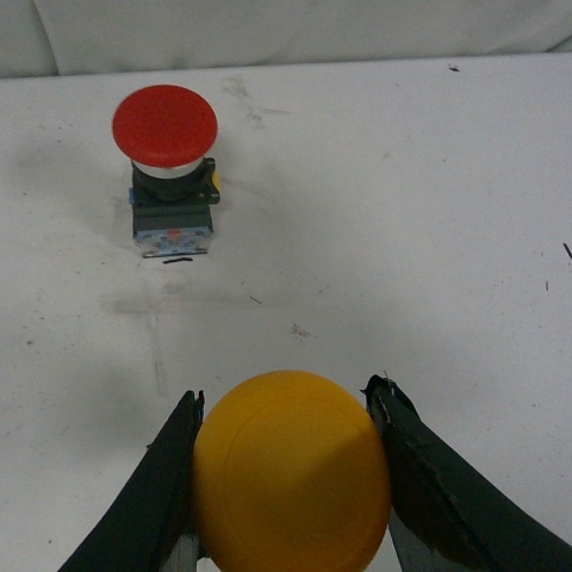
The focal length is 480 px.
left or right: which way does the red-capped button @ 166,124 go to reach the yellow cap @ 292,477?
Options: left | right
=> right
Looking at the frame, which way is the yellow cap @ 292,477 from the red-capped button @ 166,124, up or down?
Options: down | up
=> down
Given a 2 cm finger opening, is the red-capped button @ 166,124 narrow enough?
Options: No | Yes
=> No
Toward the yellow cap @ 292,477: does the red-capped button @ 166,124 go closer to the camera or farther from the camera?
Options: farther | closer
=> closer
